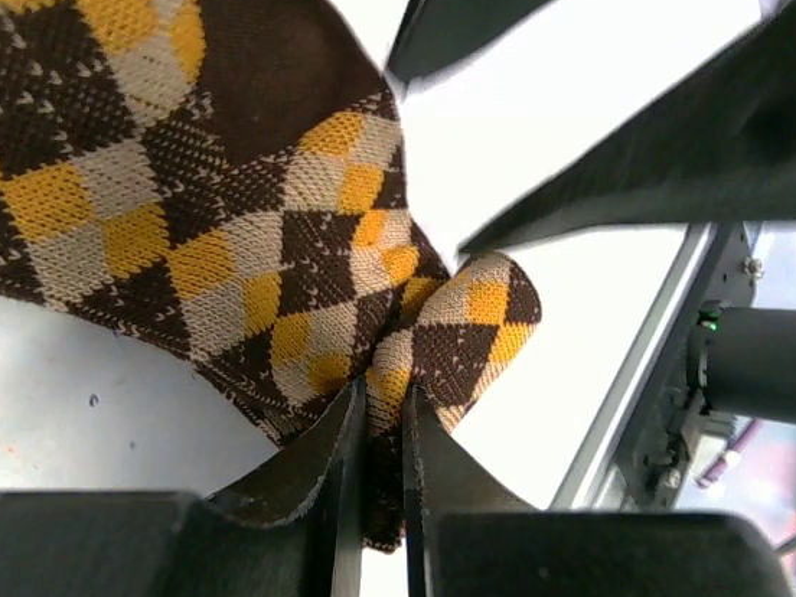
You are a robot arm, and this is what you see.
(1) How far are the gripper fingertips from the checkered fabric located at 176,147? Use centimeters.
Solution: 7.7 centimetres.
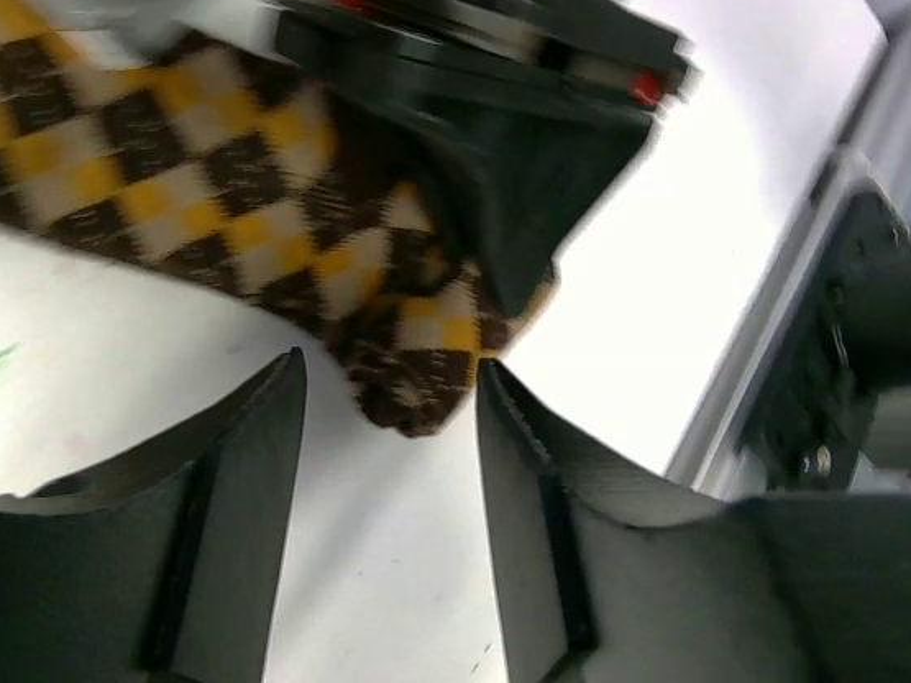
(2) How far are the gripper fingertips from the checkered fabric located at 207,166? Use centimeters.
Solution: 9.6 centimetres.
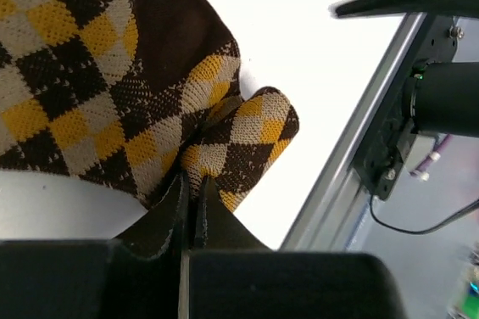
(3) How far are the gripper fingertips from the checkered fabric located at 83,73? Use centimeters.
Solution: 6.6 centimetres.
